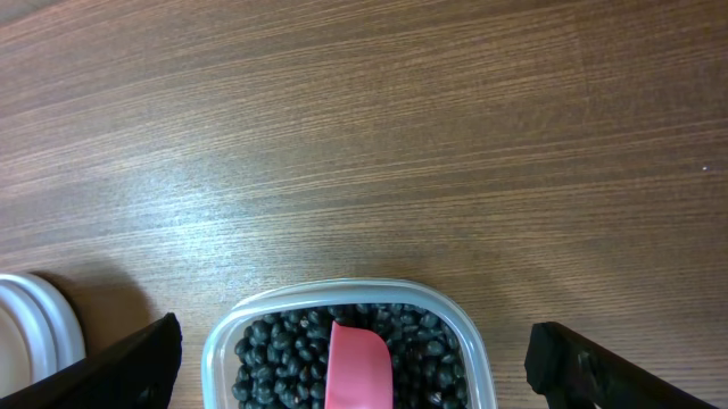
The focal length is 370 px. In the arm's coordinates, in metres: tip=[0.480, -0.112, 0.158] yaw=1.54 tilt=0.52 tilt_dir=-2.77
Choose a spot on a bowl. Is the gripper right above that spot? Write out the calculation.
Bowl: at (345, 290)
Spot straight below the gripper: (402, 281)
Offset right in the image: about -0.030 m
Offset up in the image: about -0.006 m
Image right, in the arm's axes = (cos(yaw), sin(yaw)) = (cos(1.54), sin(1.54)) = (0.031, 1.000)
Image up, in the arm's axes = (-sin(yaw), cos(yaw)) = (-1.000, 0.031)
Move = offset right * image right + offset up * image up = -0.030 * (0.031, 1.000) + (-0.006) * (-1.000, 0.031) = (0.005, -0.030) m
New position = tip + move = (0.480, -0.112) + (0.005, -0.030) = (0.485, -0.142) m
Distance to move = sqrt(0.005^2 + (-0.030)^2) = 0.030 m
Lined up (within 0.02 m)? 0.030 >= 0.02, so no
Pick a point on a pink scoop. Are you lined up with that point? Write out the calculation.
Pink scoop: at (360, 359)
Spot straight below the gripper: (402, 281)
Offset right in the image: about -0.021 m
Offset up in the image: about -0.039 m
Image right, in the arm's axes = (cos(yaw), sin(yaw)) = (cos(1.54), sin(1.54)) = (0.031, 1.000)
Image up, in the arm's axes = (-sin(yaw), cos(yaw)) = (-1.000, 0.031)
Move = offset right * image right + offset up * image up = -0.021 * (0.031, 1.000) + (-0.039) * (-1.000, 0.031) = (0.038, -0.022) m
New position = tip + move = (0.480, -0.112) + (0.038, -0.022) = (0.518, -0.134) m
Distance to move = sqrt(0.038^2 + (-0.022)^2) = 0.044 m
Lined up (within 0.02 m)? 0.044 >= 0.02, so no
